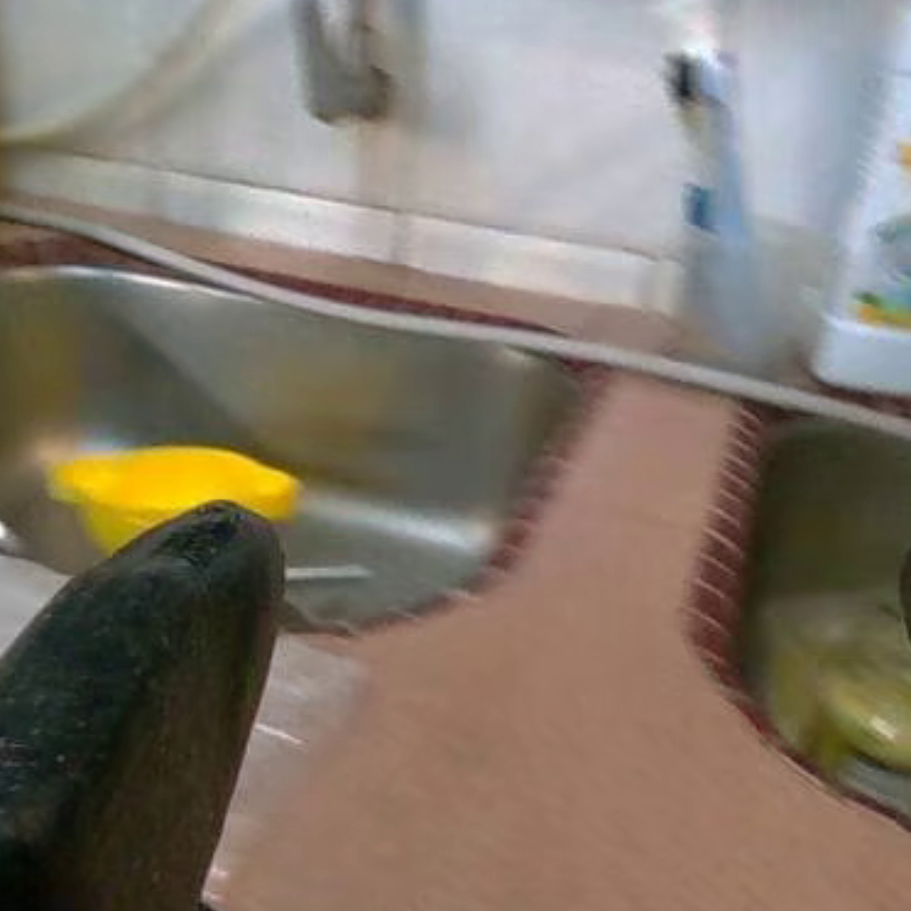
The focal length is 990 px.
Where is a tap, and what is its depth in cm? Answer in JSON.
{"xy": [344, 82], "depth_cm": 57.1}
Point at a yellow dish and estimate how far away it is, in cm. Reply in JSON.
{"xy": [126, 493], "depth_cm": 57.7}
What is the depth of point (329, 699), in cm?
26.9
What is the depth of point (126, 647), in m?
0.069
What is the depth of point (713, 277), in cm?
51.5
